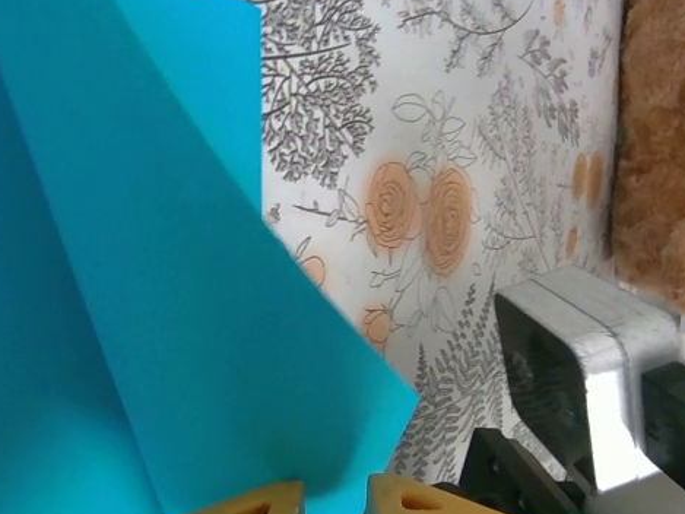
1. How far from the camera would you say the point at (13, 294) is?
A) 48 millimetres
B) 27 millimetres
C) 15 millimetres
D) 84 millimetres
D
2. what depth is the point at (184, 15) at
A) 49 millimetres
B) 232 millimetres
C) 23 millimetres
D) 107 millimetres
D
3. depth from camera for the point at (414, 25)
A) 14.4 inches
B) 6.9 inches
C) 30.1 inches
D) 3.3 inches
B
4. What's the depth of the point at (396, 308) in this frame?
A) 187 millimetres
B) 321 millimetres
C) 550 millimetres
A
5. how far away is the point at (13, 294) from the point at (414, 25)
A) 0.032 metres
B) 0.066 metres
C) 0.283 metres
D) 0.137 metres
D
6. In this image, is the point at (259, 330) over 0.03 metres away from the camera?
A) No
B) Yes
B
